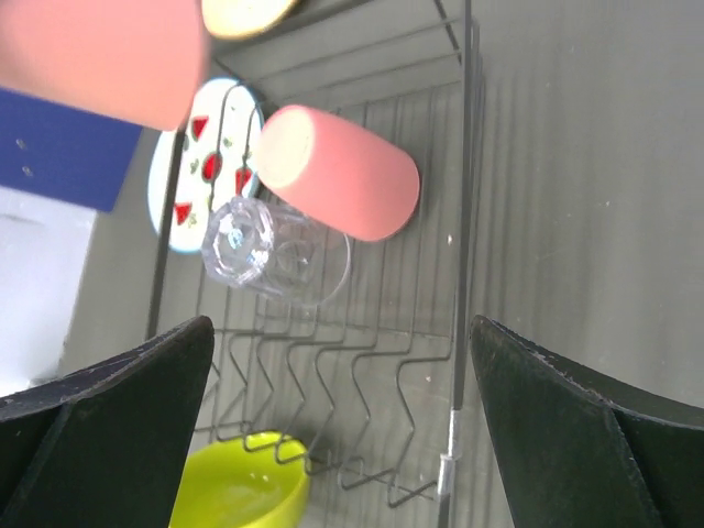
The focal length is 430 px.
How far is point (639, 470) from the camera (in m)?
0.064
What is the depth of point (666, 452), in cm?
5.9
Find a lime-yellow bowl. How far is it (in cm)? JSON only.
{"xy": [233, 488], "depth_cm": 34.6}
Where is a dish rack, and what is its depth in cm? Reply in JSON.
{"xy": [358, 374], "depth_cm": 35.9}
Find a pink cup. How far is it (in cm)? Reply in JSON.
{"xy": [336, 171], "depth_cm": 26.8}
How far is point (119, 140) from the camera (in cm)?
60.5
